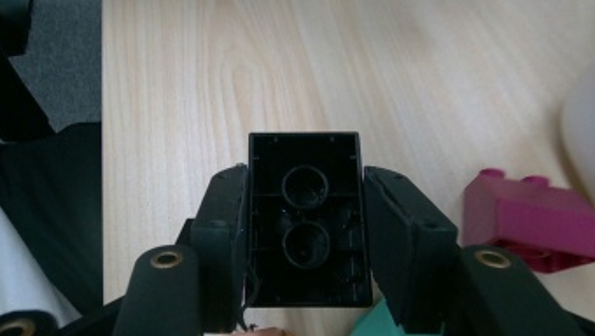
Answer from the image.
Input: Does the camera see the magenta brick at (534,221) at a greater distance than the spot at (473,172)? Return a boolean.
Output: false
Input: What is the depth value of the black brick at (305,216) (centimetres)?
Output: 10.4 centimetres
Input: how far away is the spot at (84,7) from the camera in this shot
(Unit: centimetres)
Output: 106.3 centimetres
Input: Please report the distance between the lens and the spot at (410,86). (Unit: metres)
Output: 0.182 metres
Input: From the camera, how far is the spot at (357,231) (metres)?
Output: 0.100 metres
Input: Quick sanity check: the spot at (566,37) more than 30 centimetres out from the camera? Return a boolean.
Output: false
